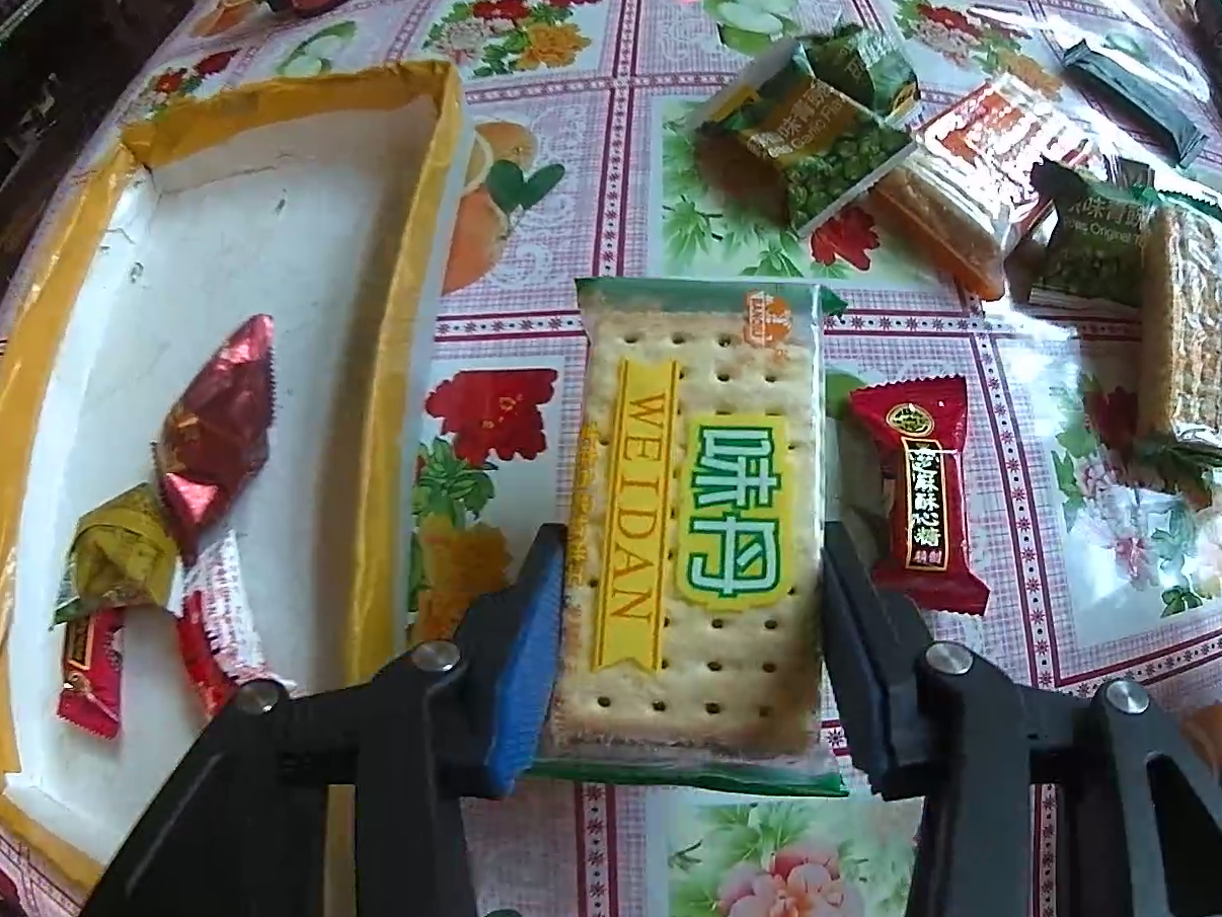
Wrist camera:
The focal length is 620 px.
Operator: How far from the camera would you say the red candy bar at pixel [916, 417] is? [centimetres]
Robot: 16.5 cm
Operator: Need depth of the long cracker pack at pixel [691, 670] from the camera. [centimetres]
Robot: 9.6 cm
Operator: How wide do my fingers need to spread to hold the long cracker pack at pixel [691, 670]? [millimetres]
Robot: 44 mm
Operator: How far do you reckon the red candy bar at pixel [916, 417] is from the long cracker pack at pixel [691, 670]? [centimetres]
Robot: 10.0 cm
